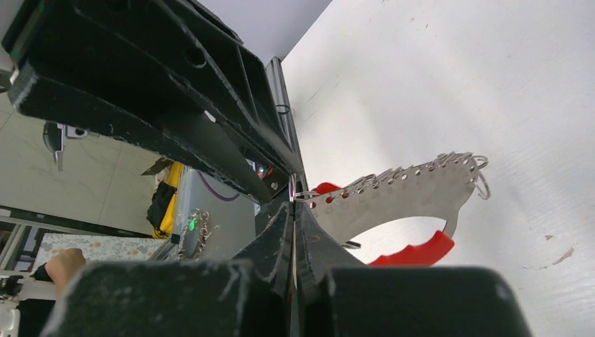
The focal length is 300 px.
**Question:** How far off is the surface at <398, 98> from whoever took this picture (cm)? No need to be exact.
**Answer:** The surface at <398, 98> sits about 41 cm away.

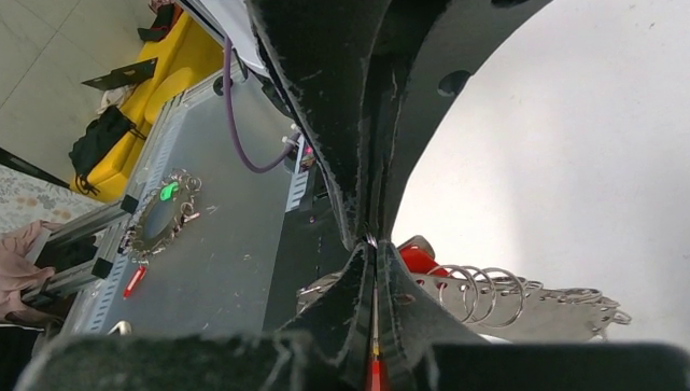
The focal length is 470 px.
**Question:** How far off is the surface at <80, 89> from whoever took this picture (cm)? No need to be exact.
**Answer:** The surface at <80, 89> sits about 276 cm away.

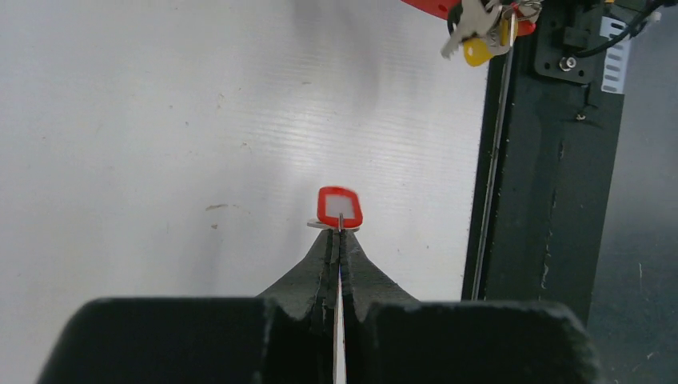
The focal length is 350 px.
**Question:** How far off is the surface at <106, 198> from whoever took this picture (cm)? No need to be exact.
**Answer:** The surface at <106, 198> sits about 27 cm away.

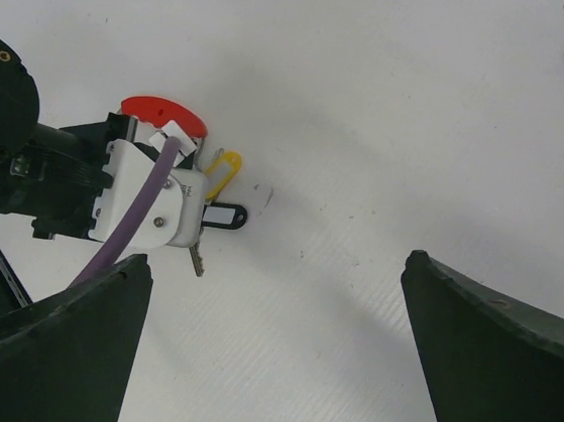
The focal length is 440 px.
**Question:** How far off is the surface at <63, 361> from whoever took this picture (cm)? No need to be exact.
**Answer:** The surface at <63, 361> sits about 9 cm away.

